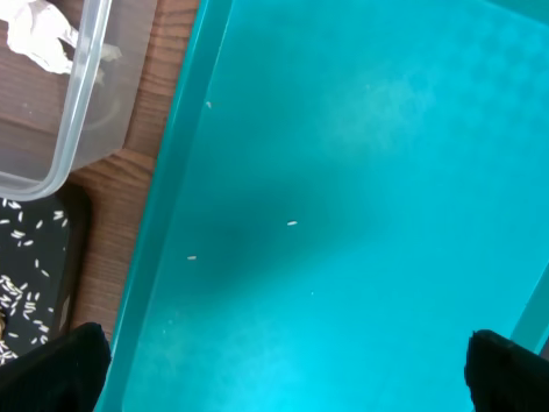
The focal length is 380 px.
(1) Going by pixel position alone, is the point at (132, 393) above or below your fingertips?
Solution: The point at (132, 393) appears below the fingertips in the image.
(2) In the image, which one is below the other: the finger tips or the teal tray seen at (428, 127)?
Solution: In the image, the finger tips are below the teal tray seen at (428, 127).
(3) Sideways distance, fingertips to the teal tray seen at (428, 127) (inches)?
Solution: My estimate is 3.7 in right.
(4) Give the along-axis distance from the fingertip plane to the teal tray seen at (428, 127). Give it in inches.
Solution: Around 7.1 in forward.
